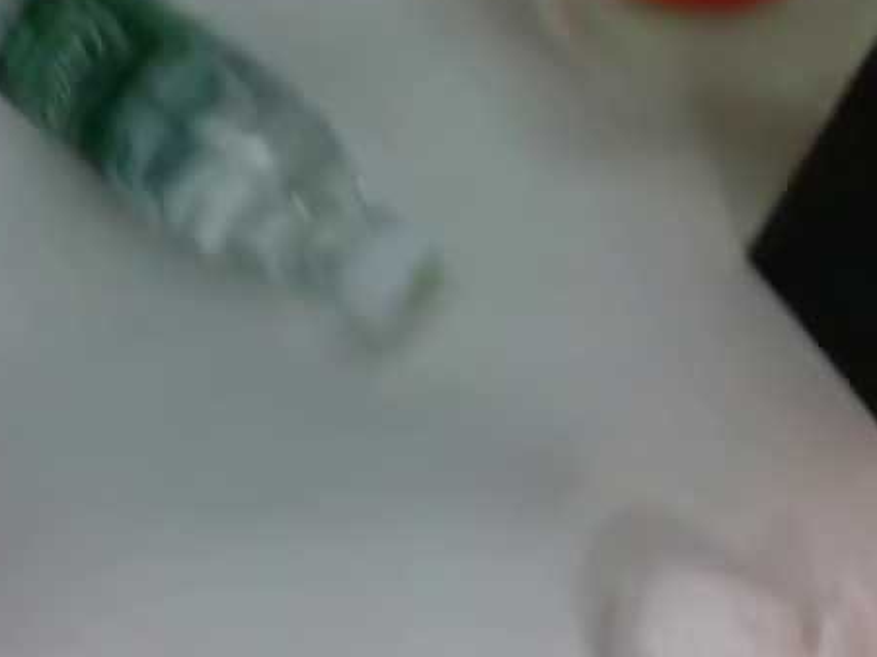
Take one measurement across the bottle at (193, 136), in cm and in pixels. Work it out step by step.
Actual size ≈ 5.7 cm
Edge pixels: (134, 209), (255, 61)
Apparent size = √((255 − 134)² + (209 − 61)²) = 191 px
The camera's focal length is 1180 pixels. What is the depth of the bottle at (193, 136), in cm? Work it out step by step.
Depth = focal length × actual size ÷ apparent size = 1180 × 5.7 ÷ 191 = 35.2 cm
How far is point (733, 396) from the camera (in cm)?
34.2
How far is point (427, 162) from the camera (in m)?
0.382
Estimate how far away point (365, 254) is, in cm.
32.2
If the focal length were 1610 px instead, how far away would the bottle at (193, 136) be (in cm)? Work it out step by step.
Depth = focal length × actual size ÷ apparent size = 1610 × 5.7 ÷ 191 = 48.0 cm
